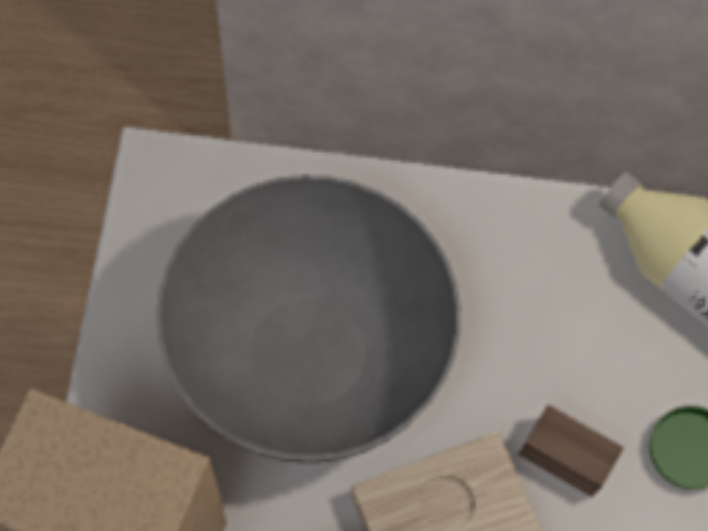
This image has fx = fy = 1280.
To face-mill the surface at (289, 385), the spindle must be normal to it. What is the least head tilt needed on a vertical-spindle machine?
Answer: Around 1°.
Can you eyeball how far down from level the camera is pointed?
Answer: Around 67°.
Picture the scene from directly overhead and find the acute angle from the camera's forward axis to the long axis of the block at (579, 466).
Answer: Around 64°.
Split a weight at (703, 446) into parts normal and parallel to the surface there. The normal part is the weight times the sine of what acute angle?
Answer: Around 90°.
